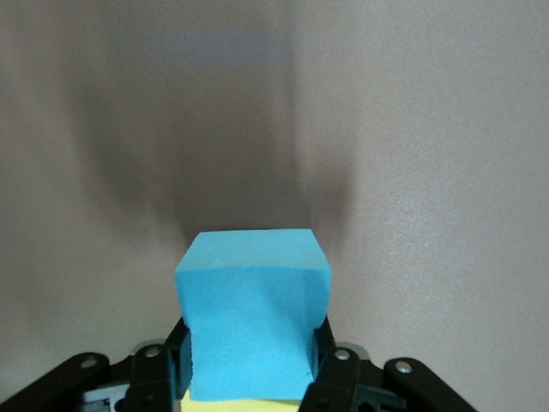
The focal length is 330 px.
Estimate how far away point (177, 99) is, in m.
0.169
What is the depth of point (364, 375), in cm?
11.1
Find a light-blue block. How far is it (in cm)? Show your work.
Pixel: (254, 287)
Edges: (182, 315), (325, 314)
Apparent size = sqrt((325 - 182)**2 + (315 - 314)**2) = 143 px
True size ~ 5.6 cm
Distance = focal length * true size / apparent size = 330 * 5.6 / 143 = 12.9 cm
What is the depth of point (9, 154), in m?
0.190
